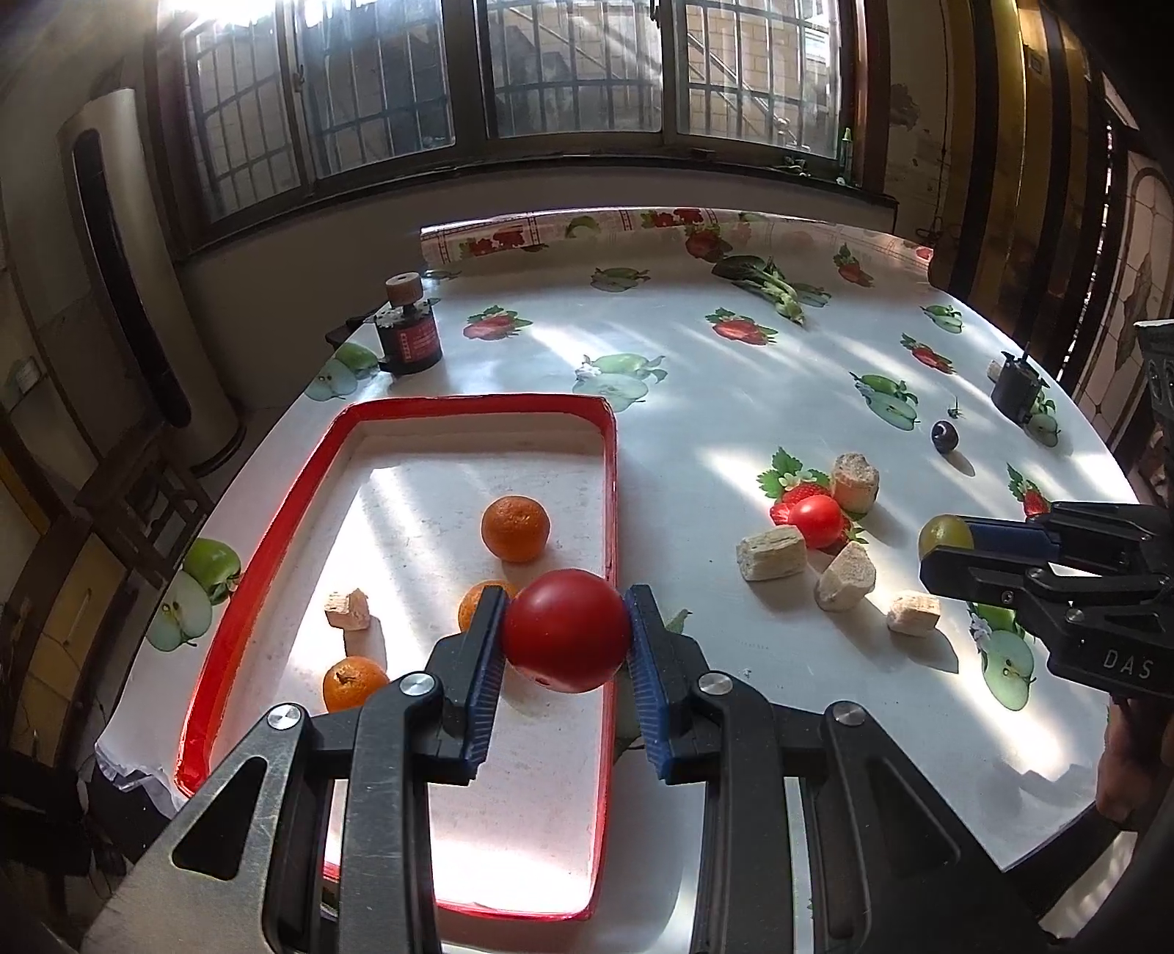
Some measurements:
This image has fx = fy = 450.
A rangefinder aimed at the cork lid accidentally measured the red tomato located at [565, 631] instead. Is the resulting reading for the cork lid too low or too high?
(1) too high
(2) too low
2
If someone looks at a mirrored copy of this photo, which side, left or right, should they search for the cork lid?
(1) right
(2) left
1
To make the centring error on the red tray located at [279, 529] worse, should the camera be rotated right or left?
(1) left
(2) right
2
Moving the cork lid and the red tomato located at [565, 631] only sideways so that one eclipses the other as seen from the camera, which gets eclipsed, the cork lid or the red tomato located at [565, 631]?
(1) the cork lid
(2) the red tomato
1
